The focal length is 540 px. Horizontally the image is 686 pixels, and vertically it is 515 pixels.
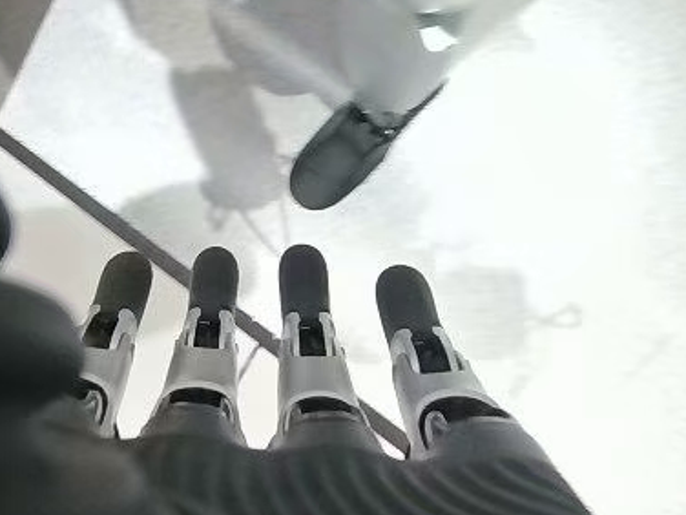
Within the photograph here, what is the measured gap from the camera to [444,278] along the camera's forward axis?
54.8cm

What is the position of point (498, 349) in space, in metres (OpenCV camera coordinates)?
(0.141, 0.087, 0.555)

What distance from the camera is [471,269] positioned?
0.544 metres

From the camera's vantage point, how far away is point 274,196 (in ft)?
1.783

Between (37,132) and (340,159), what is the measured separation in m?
0.328

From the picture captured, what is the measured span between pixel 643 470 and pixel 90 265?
1.738 ft

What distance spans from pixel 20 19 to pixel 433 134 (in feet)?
1.424

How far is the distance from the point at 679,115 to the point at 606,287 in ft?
0.486

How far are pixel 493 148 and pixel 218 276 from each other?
0.422 metres

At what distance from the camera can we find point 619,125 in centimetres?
51.7

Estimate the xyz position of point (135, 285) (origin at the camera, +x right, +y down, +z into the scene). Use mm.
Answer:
(-51, 7, 129)

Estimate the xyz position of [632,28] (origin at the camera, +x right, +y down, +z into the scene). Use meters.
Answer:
(0.227, -0.185, 0.513)

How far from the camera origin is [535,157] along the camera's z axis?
0.523 m

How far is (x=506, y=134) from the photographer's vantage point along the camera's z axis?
52.2 cm

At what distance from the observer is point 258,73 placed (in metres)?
0.524

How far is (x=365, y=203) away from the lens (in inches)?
21.28

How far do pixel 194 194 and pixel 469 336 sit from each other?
0.994ft

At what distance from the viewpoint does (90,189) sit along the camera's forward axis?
0.545 metres
